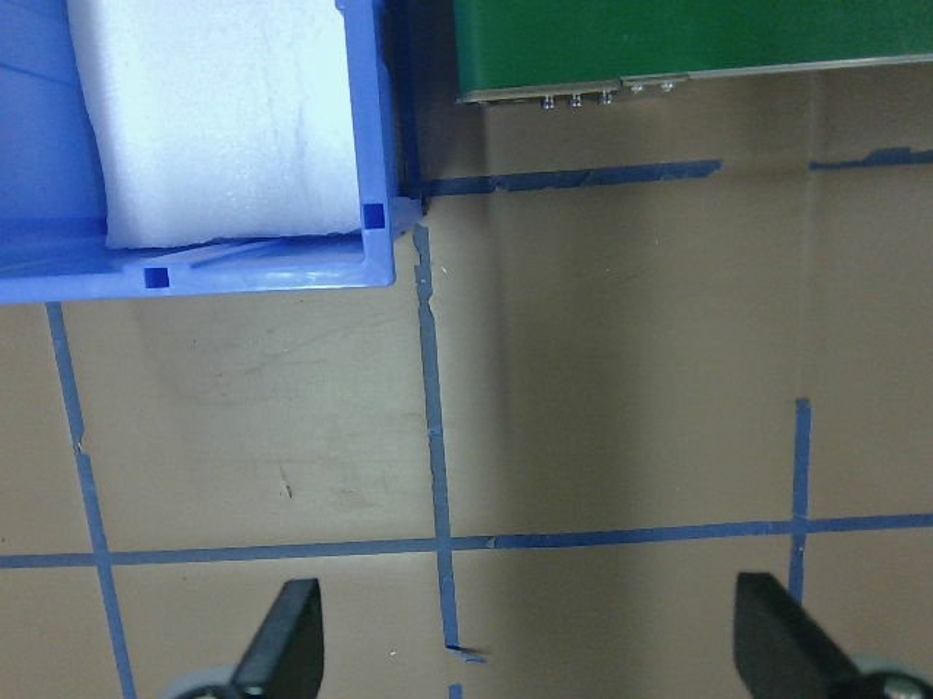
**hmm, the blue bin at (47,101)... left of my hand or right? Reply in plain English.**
Going by the photo, left.

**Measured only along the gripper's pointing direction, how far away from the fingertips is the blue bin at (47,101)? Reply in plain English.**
I'd say 21 cm.

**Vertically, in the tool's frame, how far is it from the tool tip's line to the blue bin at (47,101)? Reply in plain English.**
17 cm up in the wrist view.

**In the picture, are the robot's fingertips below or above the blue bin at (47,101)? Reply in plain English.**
The robot's fingertips appear below the blue bin at (47,101) in the picture.

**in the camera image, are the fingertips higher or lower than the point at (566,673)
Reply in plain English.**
The fingertips are higher in the camera image.

